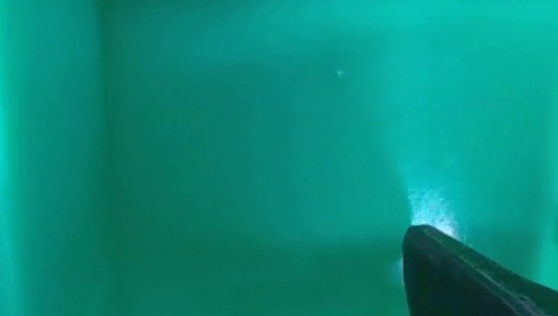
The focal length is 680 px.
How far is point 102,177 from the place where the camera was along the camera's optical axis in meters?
0.14

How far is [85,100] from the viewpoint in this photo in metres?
0.12

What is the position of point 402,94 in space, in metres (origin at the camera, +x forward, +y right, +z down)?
(0.158, 0.028, -0.014)

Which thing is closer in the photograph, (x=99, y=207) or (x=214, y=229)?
(x=99, y=207)

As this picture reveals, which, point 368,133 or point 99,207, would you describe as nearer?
point 99,207

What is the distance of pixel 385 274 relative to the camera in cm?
16.7

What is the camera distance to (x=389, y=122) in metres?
0.16

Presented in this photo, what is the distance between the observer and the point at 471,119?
16.2cm

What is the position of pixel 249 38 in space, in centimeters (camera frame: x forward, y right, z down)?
(15.0, -0.7, -2.6)

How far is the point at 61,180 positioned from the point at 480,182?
10.3 cm

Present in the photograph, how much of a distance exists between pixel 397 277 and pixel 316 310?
0.02 metres

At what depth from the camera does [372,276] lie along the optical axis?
166mm

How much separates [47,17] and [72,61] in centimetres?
1.8

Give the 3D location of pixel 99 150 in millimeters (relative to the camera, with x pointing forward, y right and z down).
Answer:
(137, -37, -1)

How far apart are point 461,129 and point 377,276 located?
1.58 inches

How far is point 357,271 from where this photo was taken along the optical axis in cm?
16.6

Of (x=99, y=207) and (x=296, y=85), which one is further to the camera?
(x=296, y=85)

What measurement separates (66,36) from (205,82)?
0.05 meters

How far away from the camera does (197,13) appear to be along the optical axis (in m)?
0.15

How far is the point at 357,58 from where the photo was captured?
155mm

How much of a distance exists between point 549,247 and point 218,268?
0.08 meters
